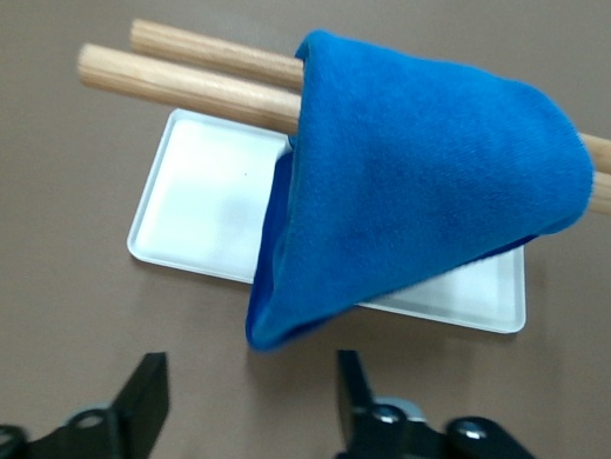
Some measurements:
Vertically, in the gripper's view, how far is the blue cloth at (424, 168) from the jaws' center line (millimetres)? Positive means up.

74

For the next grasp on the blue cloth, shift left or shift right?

right

